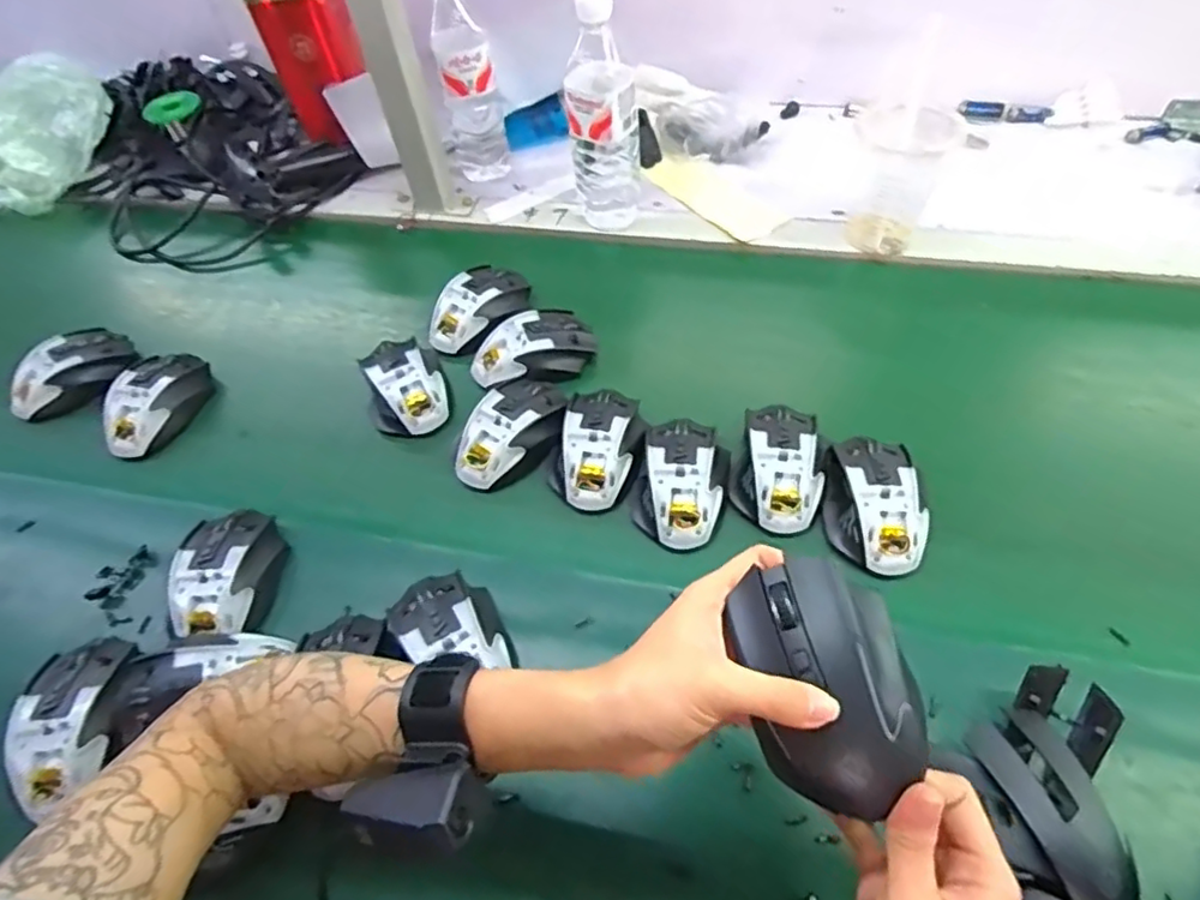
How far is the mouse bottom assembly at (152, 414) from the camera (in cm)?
66.0
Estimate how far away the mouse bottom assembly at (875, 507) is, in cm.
53.2
